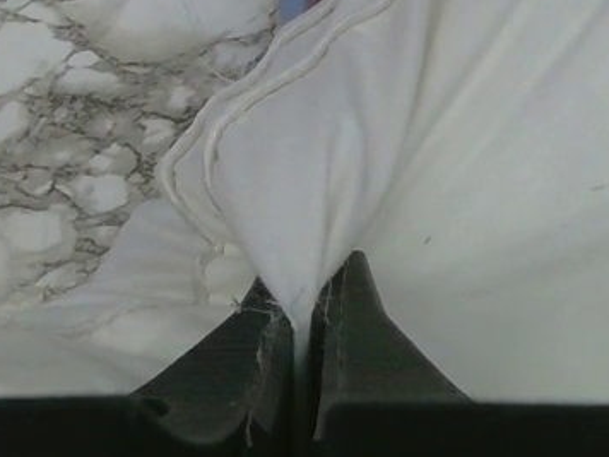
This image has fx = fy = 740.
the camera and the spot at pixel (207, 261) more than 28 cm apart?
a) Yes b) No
b)
